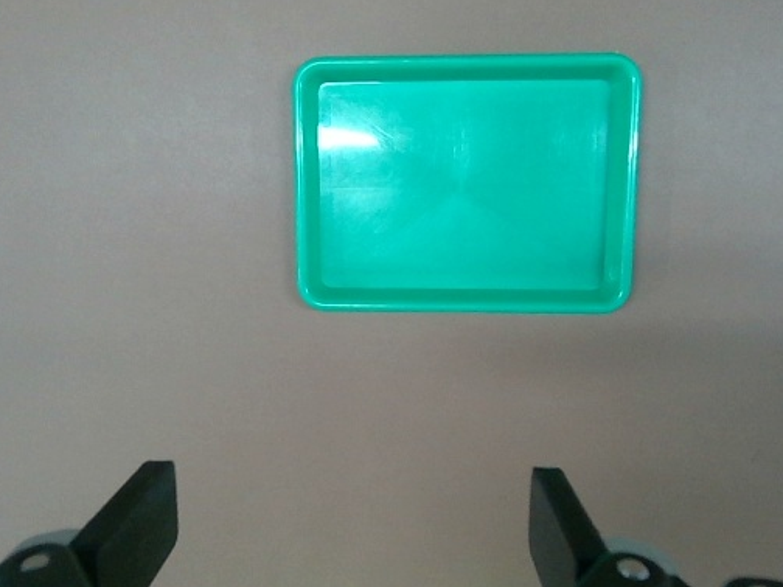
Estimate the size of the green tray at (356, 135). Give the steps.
True size ≈ 33.7 cm
Edge pixels: (297, 183), (636, 183)
Size in pixels = 636 − 297 = 339 px
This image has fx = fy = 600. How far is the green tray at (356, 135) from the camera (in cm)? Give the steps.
Distance = focal length × true size / size in pixels = 600 × 33.7 / 339 = 59.6 cm
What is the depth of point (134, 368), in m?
0.673
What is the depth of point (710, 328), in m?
0.629
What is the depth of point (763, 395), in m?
0.636
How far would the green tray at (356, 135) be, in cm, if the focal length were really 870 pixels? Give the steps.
Distance = focal length × true size / size in pixels = 870 × 33.7 / 339 = 86.5 cm
